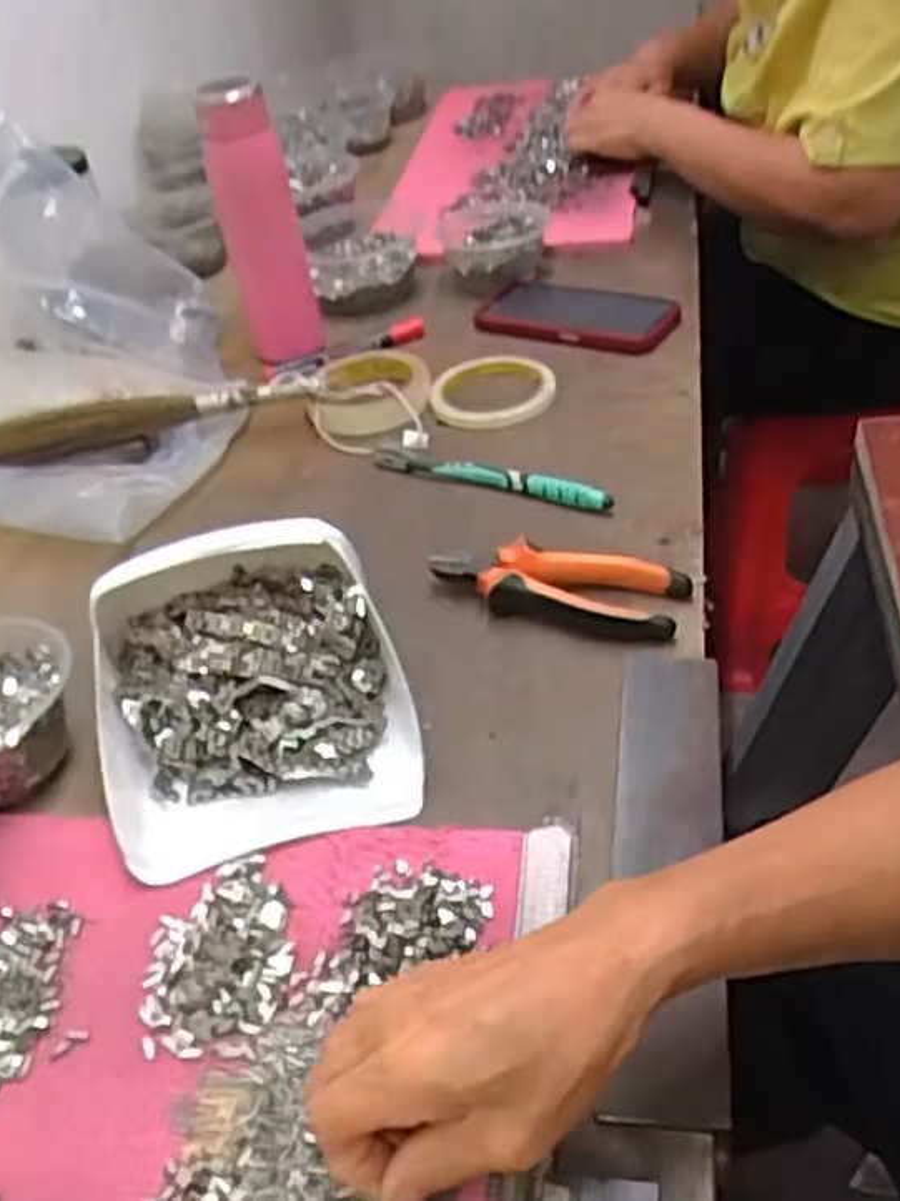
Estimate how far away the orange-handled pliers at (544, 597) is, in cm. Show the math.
Edge pixels: (430, 571), (674, 621)
True size across the line of sight: about 14.7 cm
Size in pixels = sqrt((674 - 430)^2 + (621 - 571)^2) = 249 px
Focal length: about 1070 px
Depth = focal length * true size / size in pixels = 1070 * 14.7 / 249 = 63.2 cm
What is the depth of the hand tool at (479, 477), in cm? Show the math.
Edge pixels: (373, 451), (613, 503)
True size across the line of sight: about 16.9 cm
Size in pixels = sqrt((613 - 373)^2 + (503 - 451)^2) = 246 px
Depth = focal length * true size / size in pixels = 1070 * 16.9 / 246 = 73.5 cm
